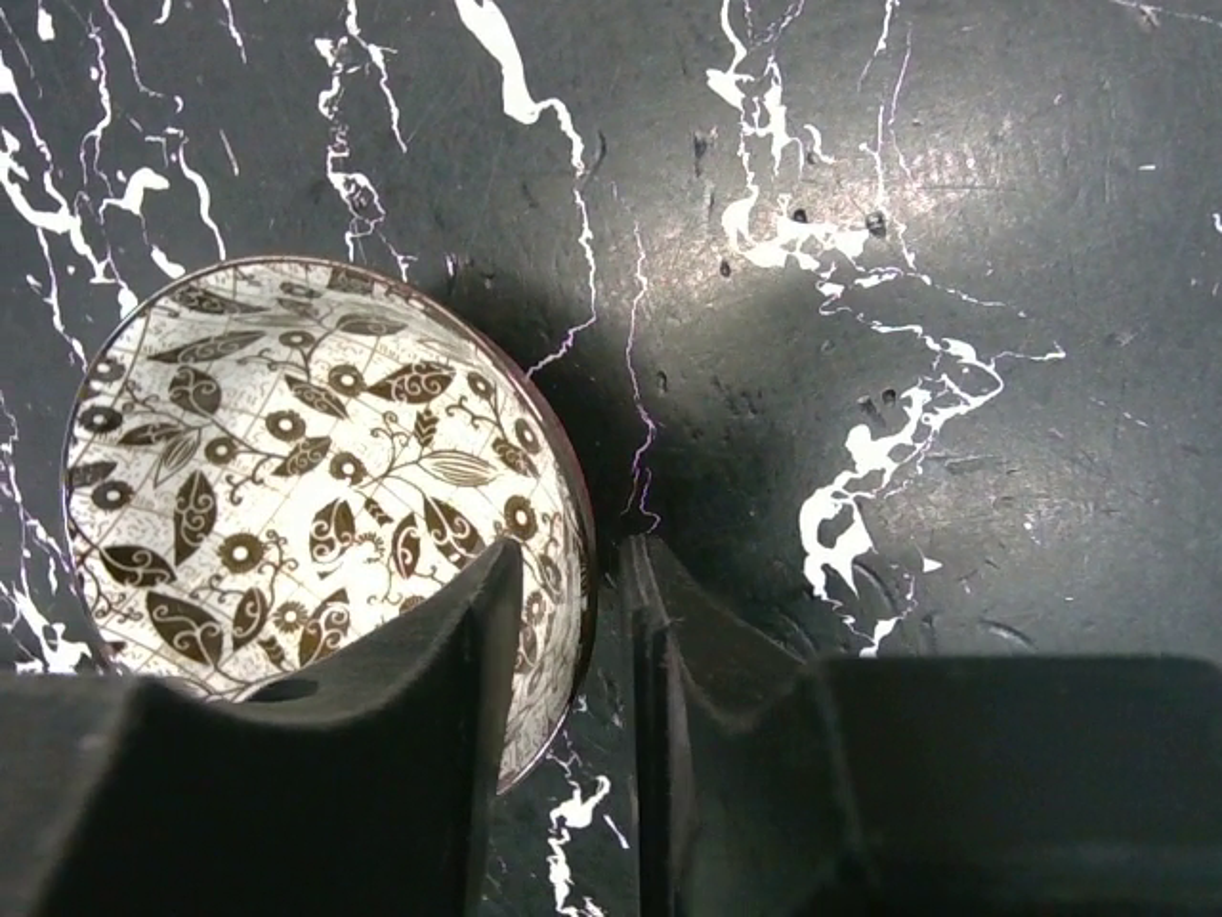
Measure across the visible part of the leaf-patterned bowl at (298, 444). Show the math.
Real size ≈ 10.9 cm
Opposite edges: (73, 418), (591, 578)
Size in the image = √((591 - 73)² + (578 - 418)²) = 542 px
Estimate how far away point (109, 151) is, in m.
0.200
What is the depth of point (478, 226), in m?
0.180
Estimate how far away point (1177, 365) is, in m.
0.152
